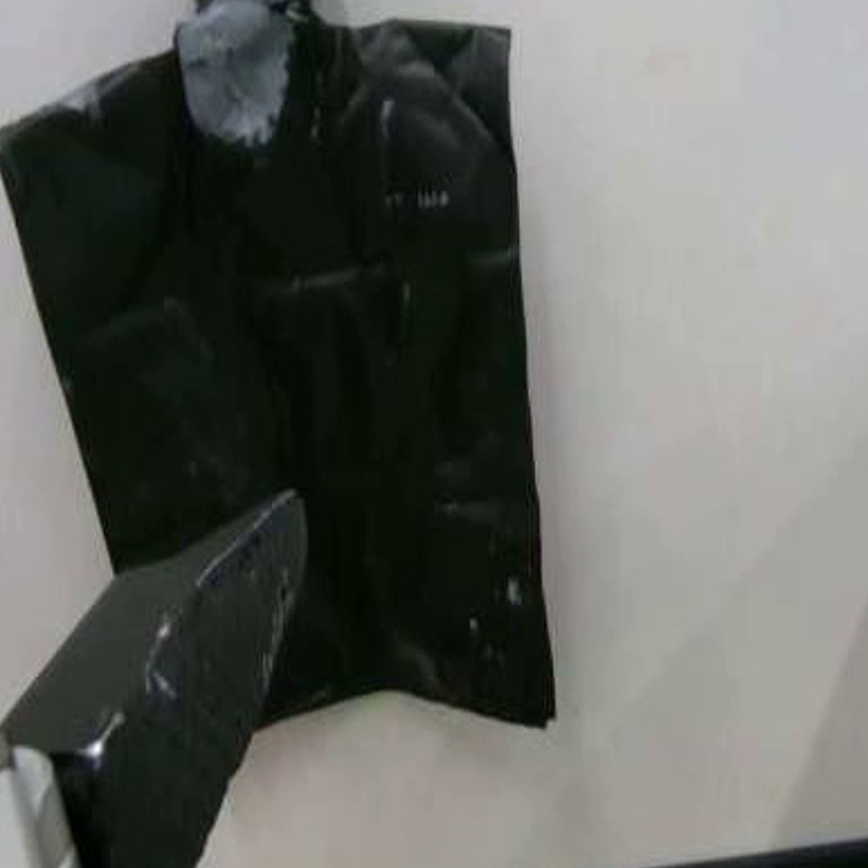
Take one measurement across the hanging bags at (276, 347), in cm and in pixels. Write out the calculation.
Actual size ≈ 29.1 cm
Edges: (56, 363), (525, 331)
Apparent size = √((525 − 56)² + (363 − 331)²) = 470 px
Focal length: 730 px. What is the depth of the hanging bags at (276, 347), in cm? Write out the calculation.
Depth = focal length × actual size / apparent size = 730 × 29.1 / 470 = 45.2 cm
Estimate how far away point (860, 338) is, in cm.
52.5
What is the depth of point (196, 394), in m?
0.475
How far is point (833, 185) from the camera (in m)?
0.497
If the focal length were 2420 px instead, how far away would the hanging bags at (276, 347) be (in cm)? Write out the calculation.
Depth = focal length × actual size / apparent size = 2420 × 29.1 / 470 = 149.8 cm
